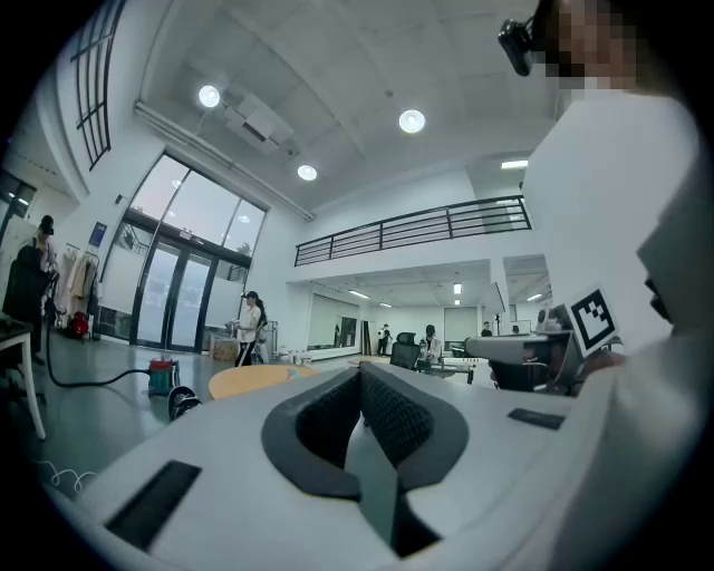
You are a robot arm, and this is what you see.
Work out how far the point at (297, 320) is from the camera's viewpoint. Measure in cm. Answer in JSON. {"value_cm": 508.1}
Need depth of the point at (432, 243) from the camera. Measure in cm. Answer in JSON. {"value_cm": 284.8}
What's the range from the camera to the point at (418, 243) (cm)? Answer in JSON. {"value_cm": 299.3}
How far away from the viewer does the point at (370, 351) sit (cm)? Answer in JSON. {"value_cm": 722.4}
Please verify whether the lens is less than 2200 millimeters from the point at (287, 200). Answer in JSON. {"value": false}
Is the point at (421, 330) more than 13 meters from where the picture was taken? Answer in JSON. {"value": false}
